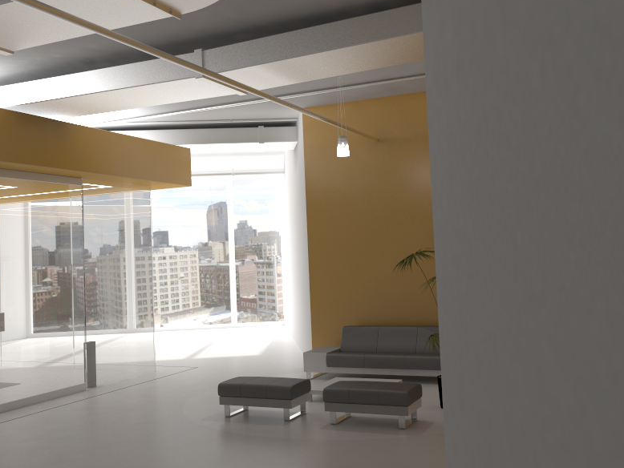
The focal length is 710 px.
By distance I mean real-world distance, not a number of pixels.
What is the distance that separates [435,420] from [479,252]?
5.13m

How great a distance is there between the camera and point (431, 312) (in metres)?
11.4

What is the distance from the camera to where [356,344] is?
1139 cm

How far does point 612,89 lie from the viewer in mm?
2172

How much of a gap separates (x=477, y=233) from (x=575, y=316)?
1.03 m

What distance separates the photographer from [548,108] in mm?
2622

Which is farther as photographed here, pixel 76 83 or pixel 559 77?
pixel 76 83

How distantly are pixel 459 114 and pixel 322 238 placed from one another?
8552 mm

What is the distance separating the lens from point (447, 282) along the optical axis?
13.2 ft

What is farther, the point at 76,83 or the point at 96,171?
the point at 96,171

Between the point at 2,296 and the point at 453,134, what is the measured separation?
775 centimetres

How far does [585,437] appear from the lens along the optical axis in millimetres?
2465

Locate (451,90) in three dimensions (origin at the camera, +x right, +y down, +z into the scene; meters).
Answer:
(0.74, -0.77, 3.78)

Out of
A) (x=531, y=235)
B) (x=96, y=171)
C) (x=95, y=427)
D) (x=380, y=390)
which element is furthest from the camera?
(x=96, y=171)

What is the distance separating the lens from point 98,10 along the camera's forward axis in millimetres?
6081

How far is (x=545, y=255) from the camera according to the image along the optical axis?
271 cm

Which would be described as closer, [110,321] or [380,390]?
[380,390]

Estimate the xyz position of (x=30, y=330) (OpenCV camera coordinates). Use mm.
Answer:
(-3965, 1362, 10017)

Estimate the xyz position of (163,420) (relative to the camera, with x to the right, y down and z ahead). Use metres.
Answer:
(-1.80, 2.26, 8.66)

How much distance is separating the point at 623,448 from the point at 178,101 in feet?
26.1

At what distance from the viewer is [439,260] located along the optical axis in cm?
416

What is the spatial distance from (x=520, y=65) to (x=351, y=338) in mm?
8936

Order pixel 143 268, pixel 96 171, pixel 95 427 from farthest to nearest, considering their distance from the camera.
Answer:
pixel 143 268 → pixel 96 171 → pixel 95 427
